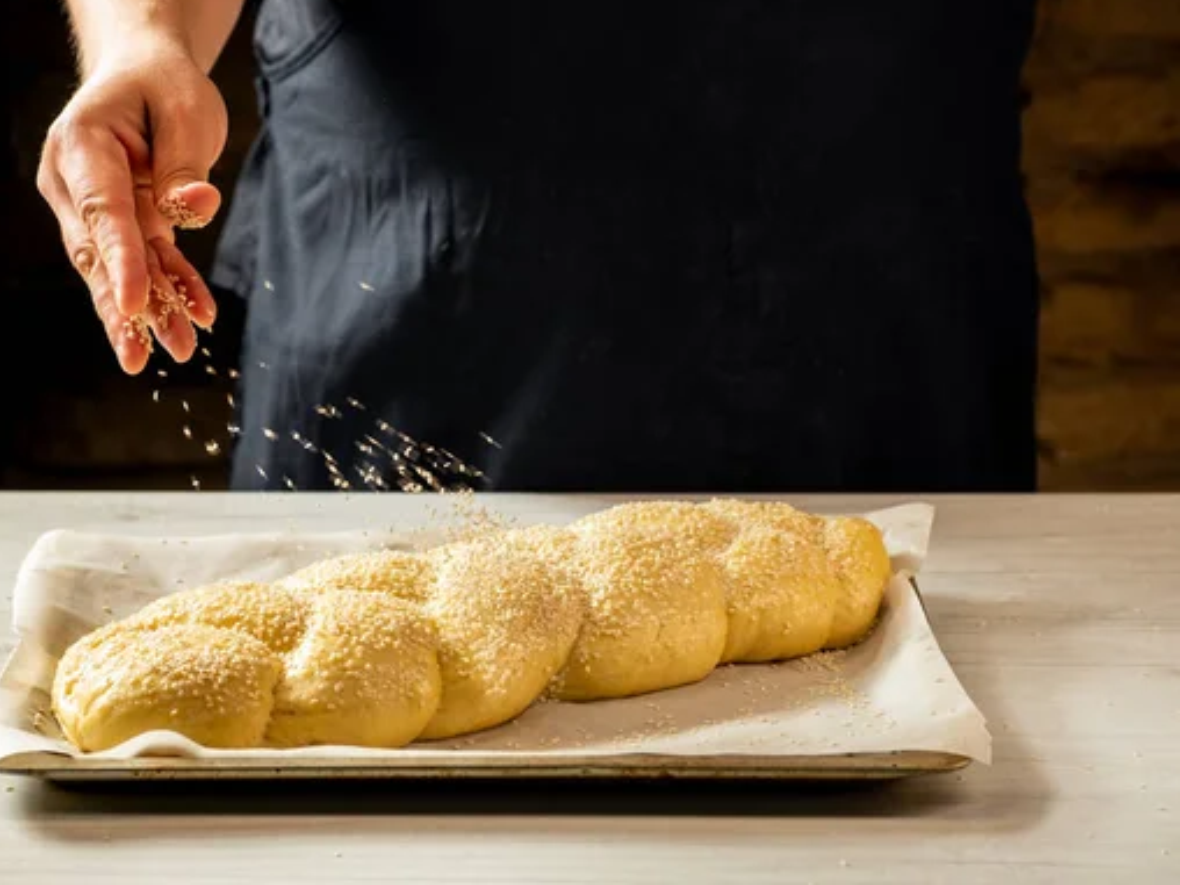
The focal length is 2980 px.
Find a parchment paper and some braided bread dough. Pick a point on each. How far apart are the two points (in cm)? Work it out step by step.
Parchment paper: pixel (663, 721), depth ≈ 129.6 cm
Braided bread dough: pixel (479, 626), depth ≈ 130.0 cm
Gap in the image plane ≈ 9.0 cm
Depth gap = 130.0 - 129.6 = 0.4 cm
Straight-line distance = √(gap in the image plane² + depth gap²) = √(9.0² + 0.4²) = 9.0 cm
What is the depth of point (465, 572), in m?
1.344
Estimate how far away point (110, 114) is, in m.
1.431
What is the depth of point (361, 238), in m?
1.800
